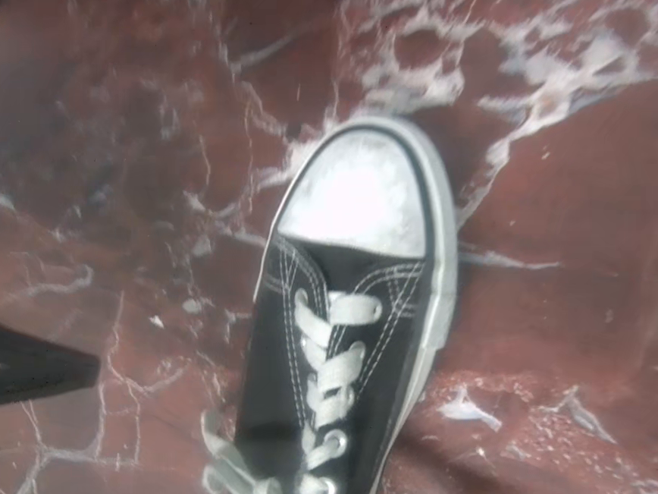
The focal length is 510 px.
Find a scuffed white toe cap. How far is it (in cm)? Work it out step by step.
Location: (352, 204)
Endpoints: (350, 247), (371, 129)
Apparent size = sqrt((371 - 350)**2 + (247 - 129)**2) = 120 px
Physical size ~ 4.6 cm
Distance from the camera = focal length * physical size / apparent size = 510 * 4.6 / 120 = 19.6 cm
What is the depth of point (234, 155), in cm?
28.7
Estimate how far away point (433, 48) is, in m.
0.243
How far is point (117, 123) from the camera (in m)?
0.331
